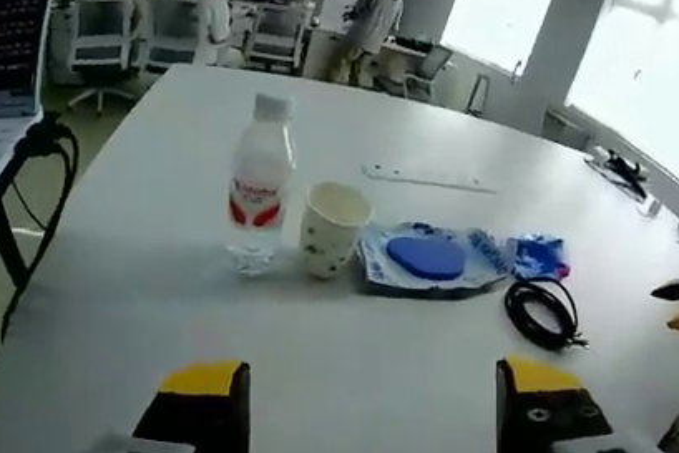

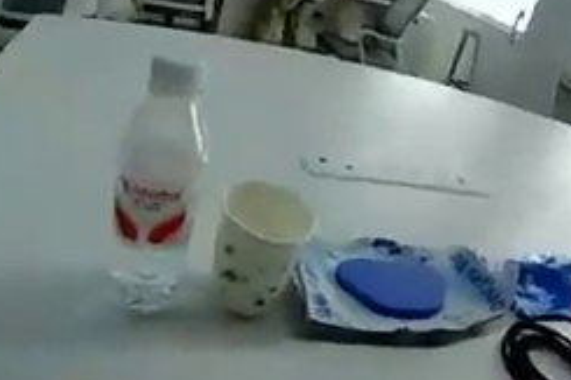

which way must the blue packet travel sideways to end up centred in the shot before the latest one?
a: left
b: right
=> a
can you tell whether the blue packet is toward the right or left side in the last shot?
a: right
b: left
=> a
